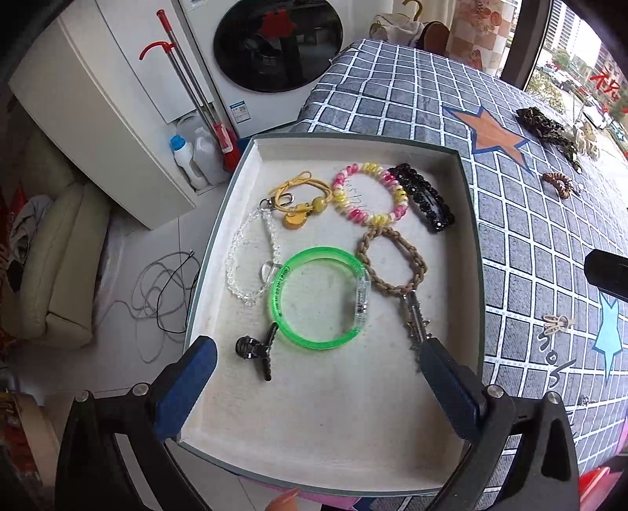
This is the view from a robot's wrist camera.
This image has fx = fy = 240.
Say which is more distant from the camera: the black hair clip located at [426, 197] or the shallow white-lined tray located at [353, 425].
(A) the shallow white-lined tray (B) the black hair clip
(B) the black hair clip

